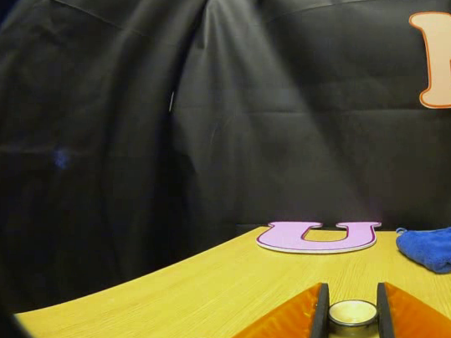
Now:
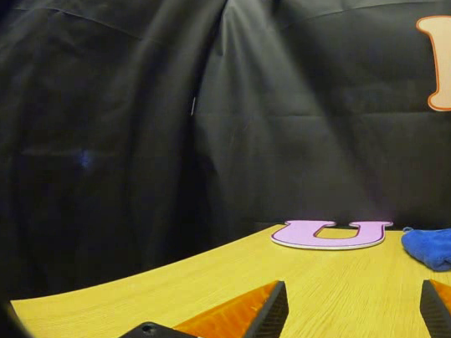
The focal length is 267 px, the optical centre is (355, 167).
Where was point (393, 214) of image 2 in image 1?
[381, 214]
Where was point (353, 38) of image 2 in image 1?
[342, 33]
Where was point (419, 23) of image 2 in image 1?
[412, 18]
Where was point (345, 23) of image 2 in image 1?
[334, 16]
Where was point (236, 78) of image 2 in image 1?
[218, 71]
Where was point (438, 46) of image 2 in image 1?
[431, 42]
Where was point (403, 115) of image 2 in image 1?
[393, 112]
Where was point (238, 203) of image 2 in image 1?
[219, 204]
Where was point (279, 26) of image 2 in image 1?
[264, 19]
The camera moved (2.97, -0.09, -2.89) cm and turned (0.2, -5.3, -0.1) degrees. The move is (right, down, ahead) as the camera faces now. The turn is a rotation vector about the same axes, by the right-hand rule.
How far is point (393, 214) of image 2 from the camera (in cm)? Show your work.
In image 1: (381, 214)
Lens distortion: too large to triangulate
Estimated depth: about 71.5 cm
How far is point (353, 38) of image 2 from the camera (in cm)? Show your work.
In image 1: (342, 33)
Lens distortion: too large to triangulate
Estimated depth: about 67.7 cm
